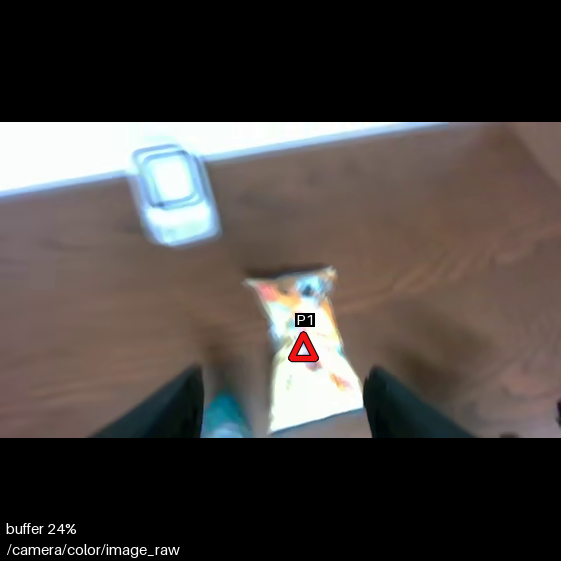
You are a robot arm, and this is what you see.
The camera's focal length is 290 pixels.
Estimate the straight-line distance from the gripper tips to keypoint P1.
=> 289 mm.
